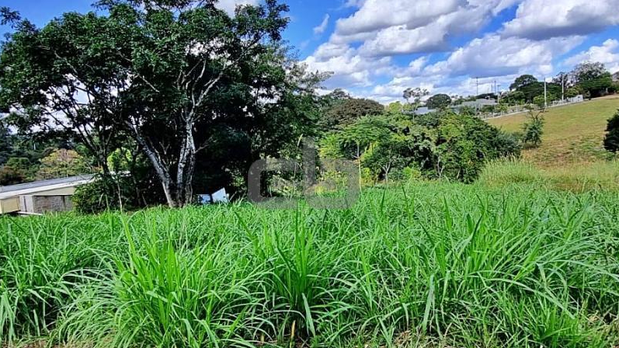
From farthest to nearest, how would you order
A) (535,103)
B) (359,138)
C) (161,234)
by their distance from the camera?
(535,103) → (359,138) → (161,234)

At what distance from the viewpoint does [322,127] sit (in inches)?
685

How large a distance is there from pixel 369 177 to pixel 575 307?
10.9 meters

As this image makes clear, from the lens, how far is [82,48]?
10.4m

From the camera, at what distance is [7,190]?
2401cm

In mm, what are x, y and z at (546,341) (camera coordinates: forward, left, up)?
(1446, -917, -650)

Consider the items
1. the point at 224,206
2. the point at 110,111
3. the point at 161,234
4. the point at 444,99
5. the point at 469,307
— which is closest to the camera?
the point at 469,307

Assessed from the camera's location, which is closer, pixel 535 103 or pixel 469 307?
pixel 469 307

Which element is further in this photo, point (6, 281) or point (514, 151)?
point (514, 151)

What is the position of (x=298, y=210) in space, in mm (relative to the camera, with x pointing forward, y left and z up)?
(2673, 78, -260)

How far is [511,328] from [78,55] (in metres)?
12.3

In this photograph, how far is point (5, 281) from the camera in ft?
6.77

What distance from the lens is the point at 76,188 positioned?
16462 mm

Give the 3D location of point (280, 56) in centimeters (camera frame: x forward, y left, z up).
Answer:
(1468, 111, 451)

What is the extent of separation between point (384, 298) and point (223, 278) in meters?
0.73

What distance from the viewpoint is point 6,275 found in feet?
6.92

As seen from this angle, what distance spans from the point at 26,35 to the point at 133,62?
2847 mm

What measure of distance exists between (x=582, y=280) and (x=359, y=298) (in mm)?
1023

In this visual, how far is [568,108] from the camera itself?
34.8m

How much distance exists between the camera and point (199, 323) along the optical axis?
1.50 meters

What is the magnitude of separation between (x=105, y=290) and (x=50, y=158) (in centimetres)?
2712

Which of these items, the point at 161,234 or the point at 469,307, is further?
the point at 161,234

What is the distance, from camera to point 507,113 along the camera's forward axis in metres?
38.8
